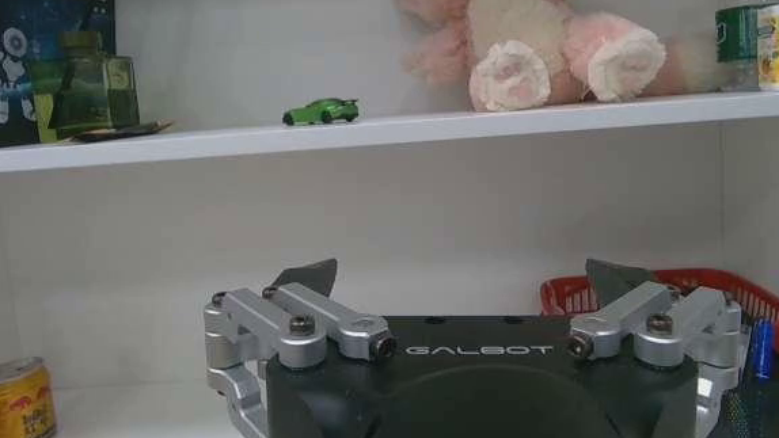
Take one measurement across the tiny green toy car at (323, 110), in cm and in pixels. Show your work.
Actual size ≈ 7.9 cm
Opposite edges: (283, 114), (359, 108)
Size in pixels = √((359 - 283)² + (114 - 108)²) = 76 px
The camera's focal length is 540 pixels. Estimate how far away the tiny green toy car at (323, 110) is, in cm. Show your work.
Depth = focal length × actual size / size in pixels = 540 × 7.9 / 76 = 56.1 cm
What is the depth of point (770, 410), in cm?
44.2
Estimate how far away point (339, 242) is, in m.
0.71
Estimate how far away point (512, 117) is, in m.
0.45
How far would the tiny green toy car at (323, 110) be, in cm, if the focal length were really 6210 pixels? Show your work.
Depth = focal length × actual size / size in pixels = 6210 × 7.9 / 76 = 645.5 cm
